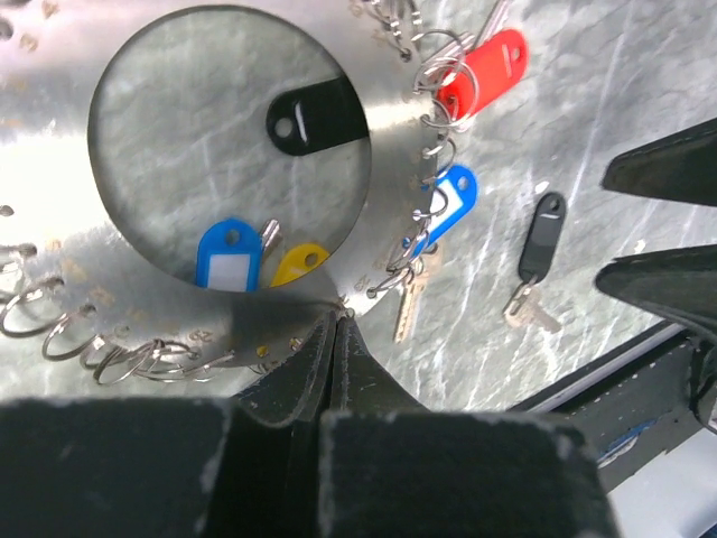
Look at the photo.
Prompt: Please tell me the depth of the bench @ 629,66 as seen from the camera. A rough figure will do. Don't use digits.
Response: Twenty-two centimetres

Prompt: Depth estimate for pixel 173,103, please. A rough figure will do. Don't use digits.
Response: Thirteen centimetres

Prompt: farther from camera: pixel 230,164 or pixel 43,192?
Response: Pixel 230,164

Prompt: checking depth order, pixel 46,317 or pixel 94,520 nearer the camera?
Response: Pixel 94,520

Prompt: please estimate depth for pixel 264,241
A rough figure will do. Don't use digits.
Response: Sixteen centimetres

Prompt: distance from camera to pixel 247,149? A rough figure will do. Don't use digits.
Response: Fifteen centimetres

